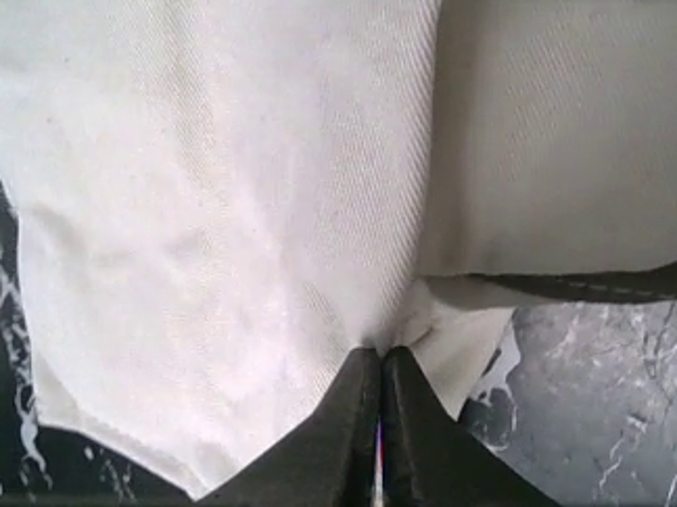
Prompt: Say how far the tool tip is from the fabric at pixel (x=255, y=128). Give it in m. Tell me briefly.
Response: 0.050 m.

